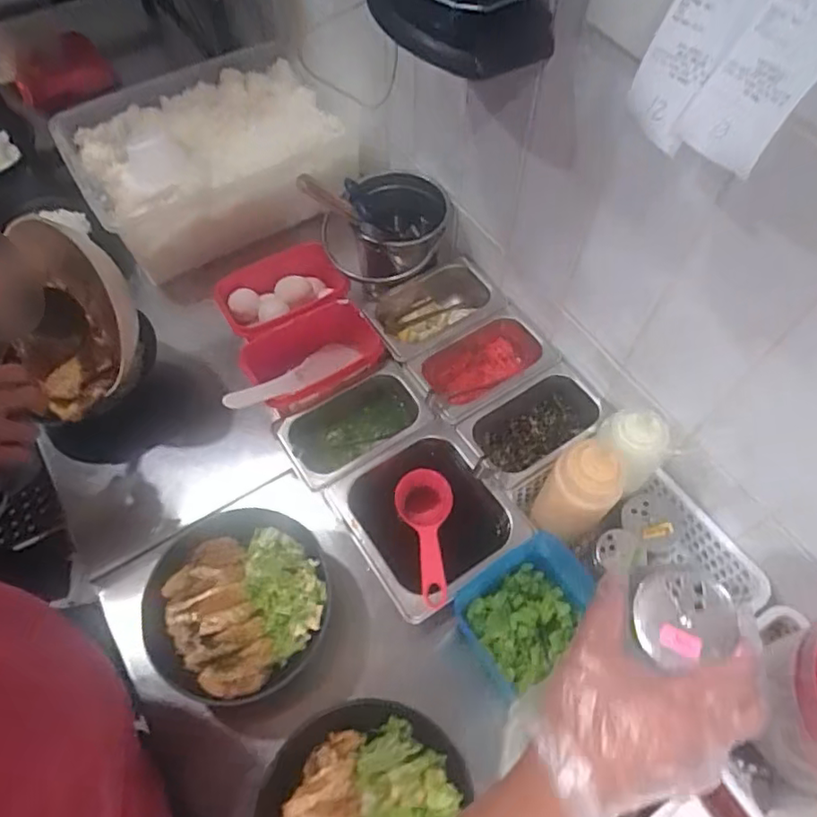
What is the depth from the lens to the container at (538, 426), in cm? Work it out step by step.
Edge pixels: (484, 458), (589, 388)
Actual size parallel to the image plane ≈ 15.0 cm
Size in the image = √((589 − 484)² + (458 − 388)²) = 126 px
Focal length ≈ 600 px
Distance from the camera = focal length × actual size ÷ size in the image = 600 × 15.0 ÷ 126 = 71.4 cm
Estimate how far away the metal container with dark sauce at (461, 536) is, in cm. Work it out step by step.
Edge pixels: (386, 450), (470, 580)
Actual size parallel to the image plane ≈ 17.1 cm
Size in the image = √((470 − 386)² + (580 − 450)²) = 155 px
Distance from the camera = focal length × actual size ÷ size in the image = 600 × 17.1 ÷ 155 = 66.2 cm
